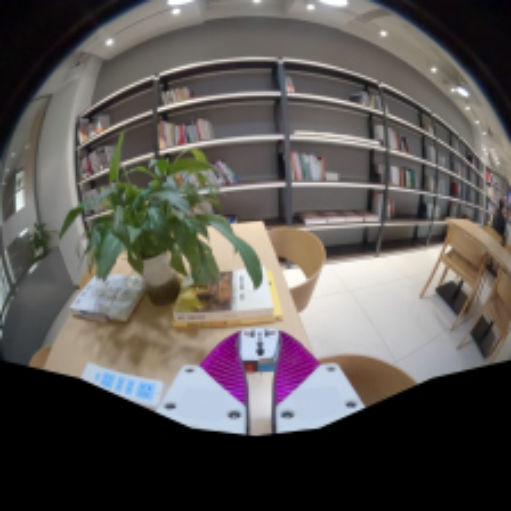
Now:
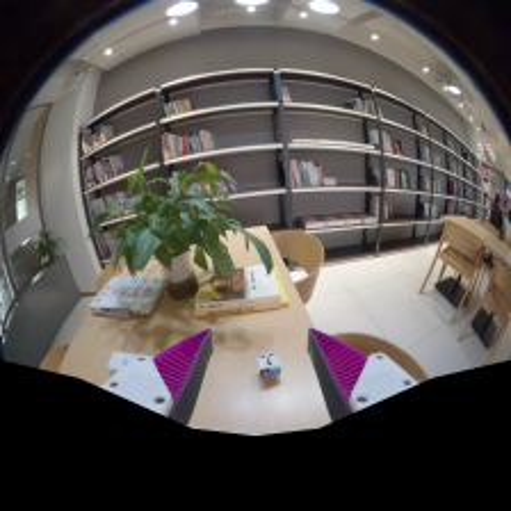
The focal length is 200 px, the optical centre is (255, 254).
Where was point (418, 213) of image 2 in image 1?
[421, 213]
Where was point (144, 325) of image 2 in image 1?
[121, 333]
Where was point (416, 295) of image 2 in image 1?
[416, 299]
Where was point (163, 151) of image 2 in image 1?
[158, 140]
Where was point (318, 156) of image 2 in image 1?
[320, 149]
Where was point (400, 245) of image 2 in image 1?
[401, 245]
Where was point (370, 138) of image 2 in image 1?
[375, 133]
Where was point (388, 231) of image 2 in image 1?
[390, 231]
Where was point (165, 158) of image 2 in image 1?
[160, 147]
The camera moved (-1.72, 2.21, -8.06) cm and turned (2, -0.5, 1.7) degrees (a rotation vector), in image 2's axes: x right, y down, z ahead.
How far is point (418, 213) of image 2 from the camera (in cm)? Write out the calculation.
Match in image 1: (421, 213)
Lens distortion: too large to triangulate
Depth by eye ≈ 213.2 cm
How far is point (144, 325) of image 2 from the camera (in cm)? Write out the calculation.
Match in image 1: (121, 333)
Lens distortion: too large to triangulate
Depth by eye ≈ 43.3 cm
